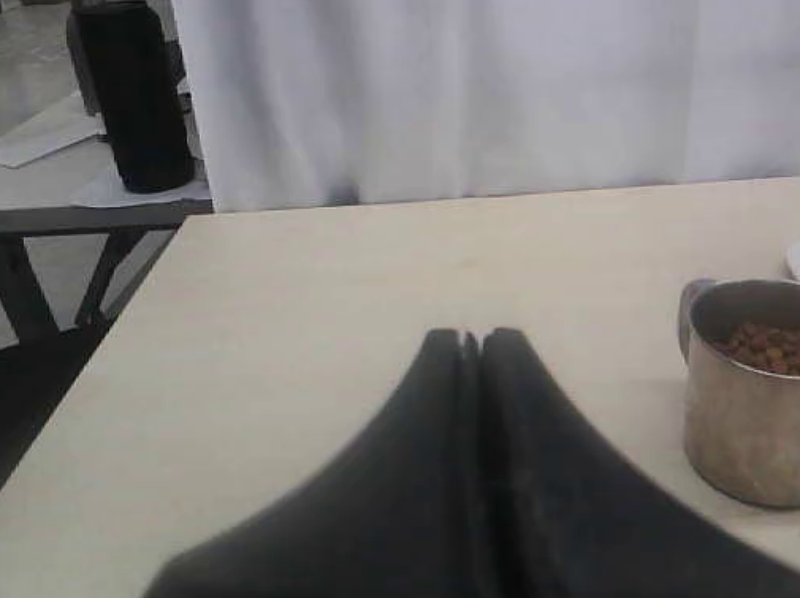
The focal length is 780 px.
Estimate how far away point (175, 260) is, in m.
0.635
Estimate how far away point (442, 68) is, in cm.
64.6
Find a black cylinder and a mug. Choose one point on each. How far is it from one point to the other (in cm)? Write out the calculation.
Black cylinder: pixel (132, 97), depth ≈ 74.4 cm
Mug: pixel (773, 408), depth ≈ 33.8 cm
Offset in the image plane ≈ 49.8 cm
Depth offset = 74.4 - 33.8 = 40.6 cm
Distance = √(offset in the image plane² + depth offset²) = √(49.8² + 40.6²) = 64.3 cm
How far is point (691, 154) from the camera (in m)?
0.693
